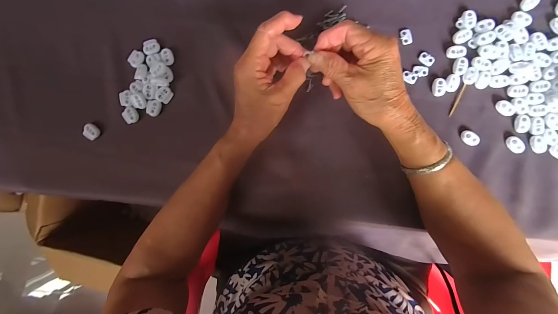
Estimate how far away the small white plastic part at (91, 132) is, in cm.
34.1
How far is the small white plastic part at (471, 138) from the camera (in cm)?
31.3
